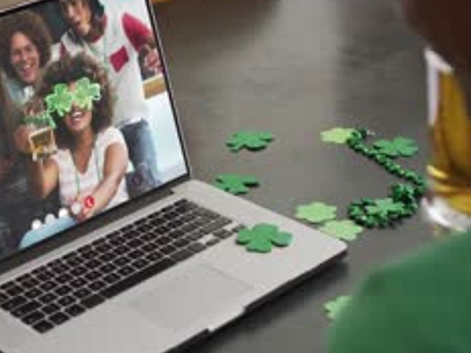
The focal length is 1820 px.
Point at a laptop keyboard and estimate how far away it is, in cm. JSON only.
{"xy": [111, 264], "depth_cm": 175.5}
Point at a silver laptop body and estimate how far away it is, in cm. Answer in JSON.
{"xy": [119, 313], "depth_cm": 168.0}
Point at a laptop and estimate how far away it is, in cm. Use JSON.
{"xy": [68, 188], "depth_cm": 178.6}
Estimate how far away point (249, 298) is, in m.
1.692
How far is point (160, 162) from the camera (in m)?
1.865
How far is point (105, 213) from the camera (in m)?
1.818
